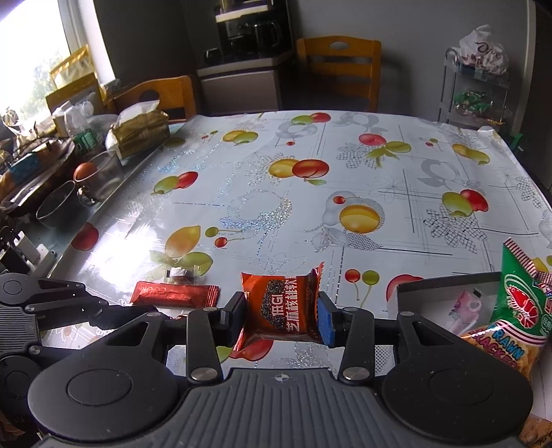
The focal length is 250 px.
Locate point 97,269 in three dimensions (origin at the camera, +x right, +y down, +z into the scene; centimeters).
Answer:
(-28.5, 5.3, 32.0)

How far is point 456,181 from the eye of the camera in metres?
0.350

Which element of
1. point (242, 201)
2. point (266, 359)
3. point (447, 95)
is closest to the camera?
point (266, 359)

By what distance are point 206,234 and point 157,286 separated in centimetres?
10.2

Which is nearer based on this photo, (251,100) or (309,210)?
(309,210)

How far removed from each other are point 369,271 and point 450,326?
0.356 feet

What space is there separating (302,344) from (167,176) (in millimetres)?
409

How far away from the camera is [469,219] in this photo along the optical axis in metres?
0.293

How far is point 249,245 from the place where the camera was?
0.319 metres

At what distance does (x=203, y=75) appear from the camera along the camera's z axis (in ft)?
3.362

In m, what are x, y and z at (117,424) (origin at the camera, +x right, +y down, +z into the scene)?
(-0.032, 0.037, 0.032)

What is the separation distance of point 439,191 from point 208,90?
114.4 cm

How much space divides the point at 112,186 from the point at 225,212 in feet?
0.922

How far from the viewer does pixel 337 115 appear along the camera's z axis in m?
0.549

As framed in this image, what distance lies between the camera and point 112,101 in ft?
2.279

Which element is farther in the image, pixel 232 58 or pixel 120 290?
pixel 232 58

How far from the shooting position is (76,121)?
0.511m

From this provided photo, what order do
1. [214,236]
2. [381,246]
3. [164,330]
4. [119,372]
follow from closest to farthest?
[119,372], [164,330], [381,246], [214,236]

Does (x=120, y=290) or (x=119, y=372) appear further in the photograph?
(x=120, y=290)

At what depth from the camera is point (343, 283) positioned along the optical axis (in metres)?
0.264

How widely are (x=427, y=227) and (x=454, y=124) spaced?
1.115 meters

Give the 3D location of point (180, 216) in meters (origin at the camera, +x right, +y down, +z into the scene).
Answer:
(-0.155, -0.029, 0.374)

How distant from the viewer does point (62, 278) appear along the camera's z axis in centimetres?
29.9
